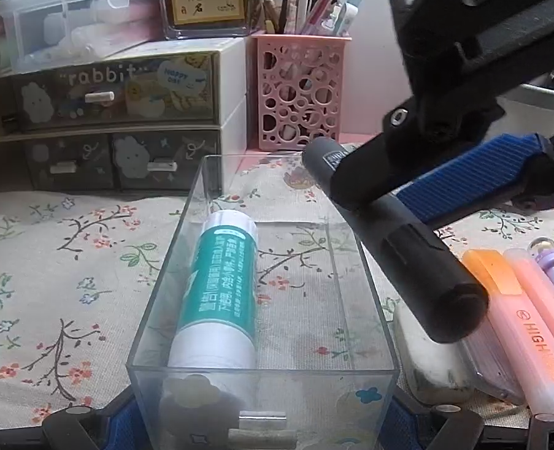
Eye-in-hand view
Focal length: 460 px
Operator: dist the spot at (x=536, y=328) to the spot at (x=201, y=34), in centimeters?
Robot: 29.7 centimeters
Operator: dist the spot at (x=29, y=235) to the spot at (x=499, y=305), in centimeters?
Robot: 25.6 centimeters
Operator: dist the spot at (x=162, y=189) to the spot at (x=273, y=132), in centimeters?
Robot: 11.7 centimeters
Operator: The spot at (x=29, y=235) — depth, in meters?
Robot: 0.247 meters
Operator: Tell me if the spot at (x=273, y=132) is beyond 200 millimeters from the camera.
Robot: yep
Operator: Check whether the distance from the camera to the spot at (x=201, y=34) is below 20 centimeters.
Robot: nope
